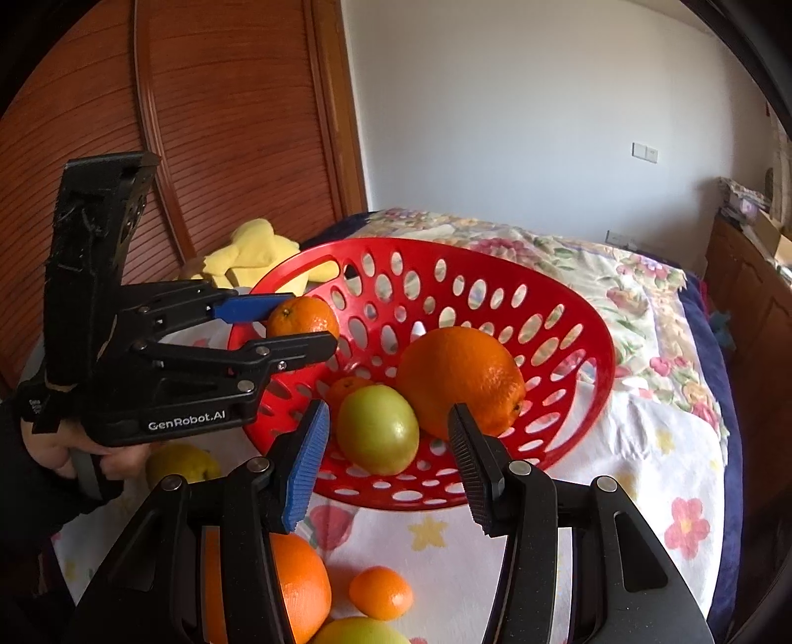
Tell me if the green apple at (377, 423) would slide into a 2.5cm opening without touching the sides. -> No.
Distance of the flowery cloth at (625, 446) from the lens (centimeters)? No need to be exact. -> The camera is 18cm from the flowery cloth at (625, 446).
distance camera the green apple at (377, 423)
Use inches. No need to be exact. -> It's 6in away.
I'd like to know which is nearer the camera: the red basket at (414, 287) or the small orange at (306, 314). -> Pretty sure it's the small orange.
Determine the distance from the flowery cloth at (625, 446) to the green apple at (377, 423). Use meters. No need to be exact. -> I'd say 0.20m.
